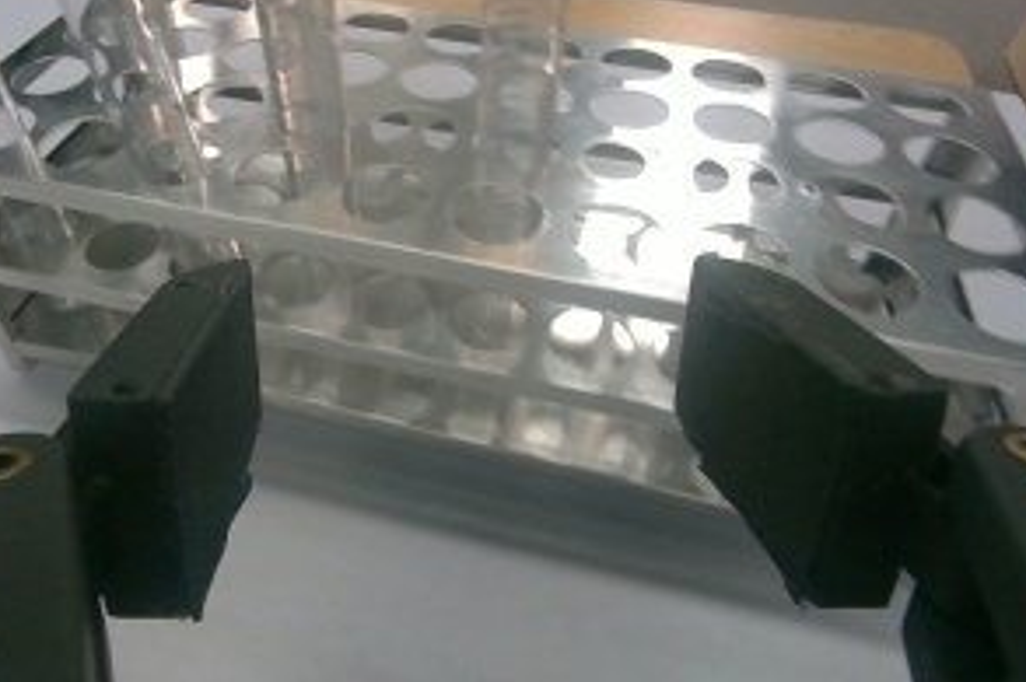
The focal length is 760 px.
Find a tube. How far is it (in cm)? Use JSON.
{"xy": [113, 40], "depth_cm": 19.6}
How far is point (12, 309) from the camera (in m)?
0.20
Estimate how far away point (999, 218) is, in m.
0.16
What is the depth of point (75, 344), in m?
0.21
